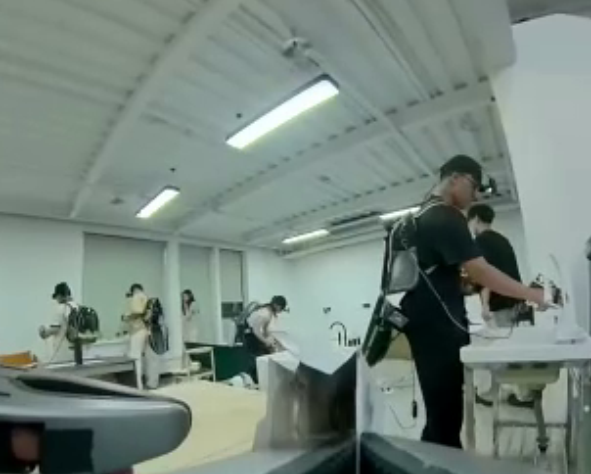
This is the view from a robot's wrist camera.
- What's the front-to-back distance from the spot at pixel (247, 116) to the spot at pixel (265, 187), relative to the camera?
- 117 cm
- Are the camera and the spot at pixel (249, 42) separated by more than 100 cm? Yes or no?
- Yes
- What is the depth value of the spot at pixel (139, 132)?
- 298 cm
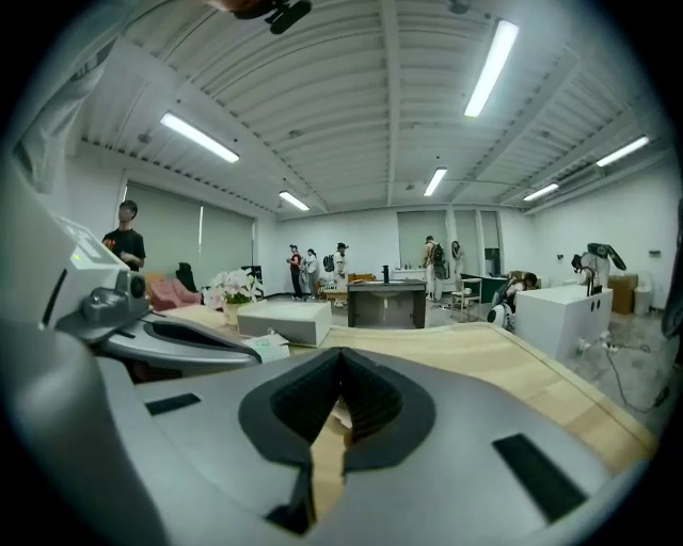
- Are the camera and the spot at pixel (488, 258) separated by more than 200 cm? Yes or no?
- Yes
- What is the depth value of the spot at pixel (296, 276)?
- 473 cm
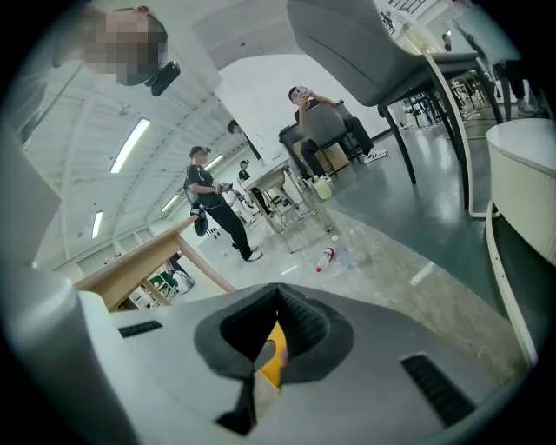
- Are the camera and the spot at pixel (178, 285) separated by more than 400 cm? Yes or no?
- No
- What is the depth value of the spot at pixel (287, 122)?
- 206 cm
